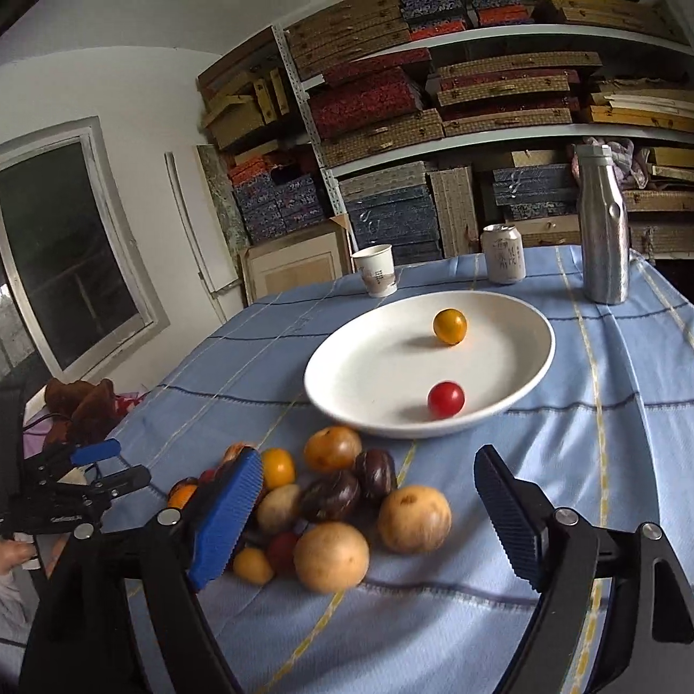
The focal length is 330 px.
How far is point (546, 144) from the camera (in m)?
1.03
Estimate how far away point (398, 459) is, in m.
0.26
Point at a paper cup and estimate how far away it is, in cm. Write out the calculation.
Position in the image: (379, 269)
Edges: (360, 274), (394, 269)
Size in the image = sqrt((394 - 360)**2 + (274 - 269)**2) = 34 px
Real size ~ 6.1 cm
Depth = focal length * real size / size in the image = 330 * 6.1 / 34 = 59.2 cm
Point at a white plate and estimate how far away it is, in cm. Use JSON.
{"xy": [378, 363], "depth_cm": 37.8}
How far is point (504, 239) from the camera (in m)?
0.45
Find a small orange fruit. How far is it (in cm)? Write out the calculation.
Position in the image: (449, 326)
Edges: (442, 310), (458, 342)
Size in the image = sqrt((458 - 442)**2 + (342 - 310)**2) = 36 px
Real size ~ 4.0 cm
Depth = focal length * real size / size in the image = 330 * 4.0 / 36 = 36.7 cm
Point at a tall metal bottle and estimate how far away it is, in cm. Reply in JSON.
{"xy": [604, 225], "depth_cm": 30.8}
